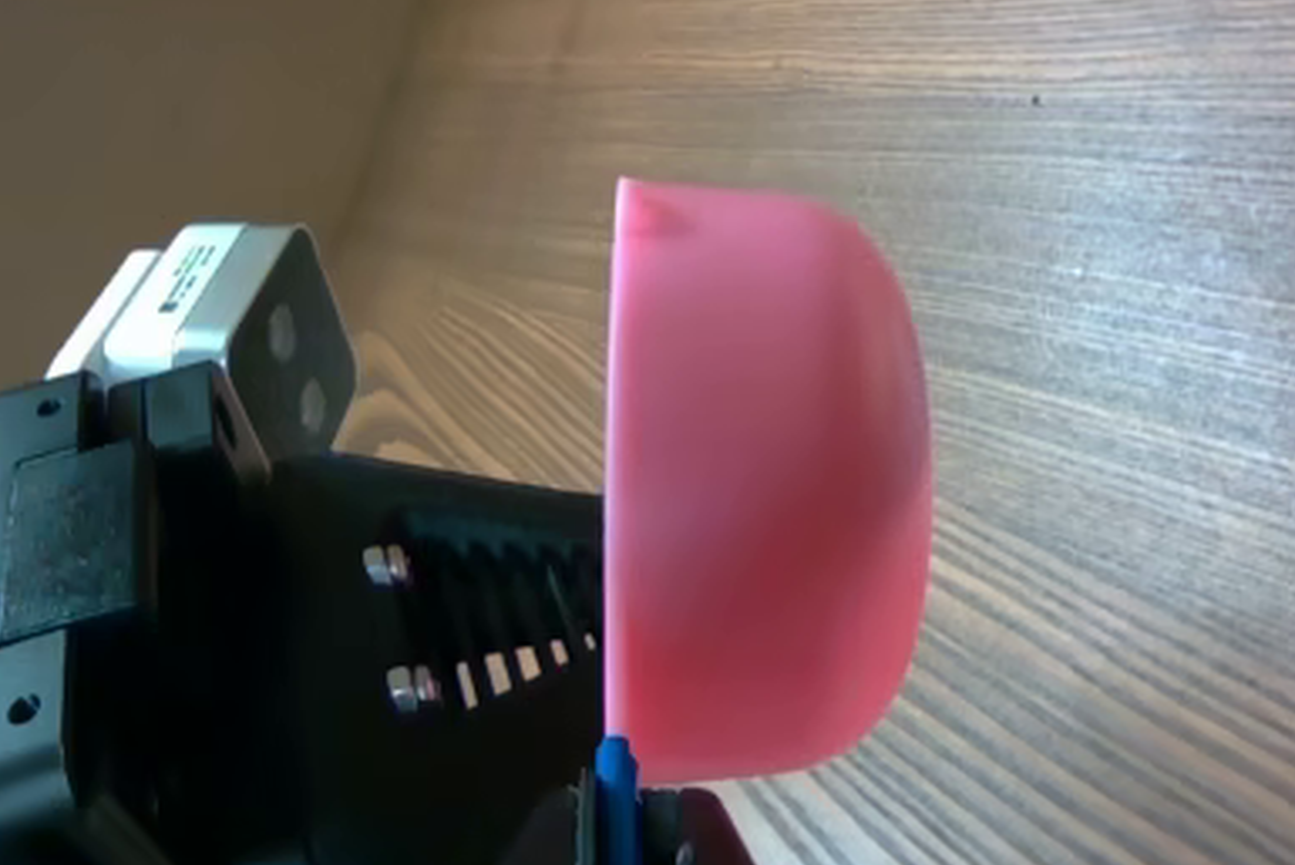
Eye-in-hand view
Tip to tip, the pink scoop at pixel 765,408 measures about 65 mm.
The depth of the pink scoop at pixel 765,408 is 112 mm.
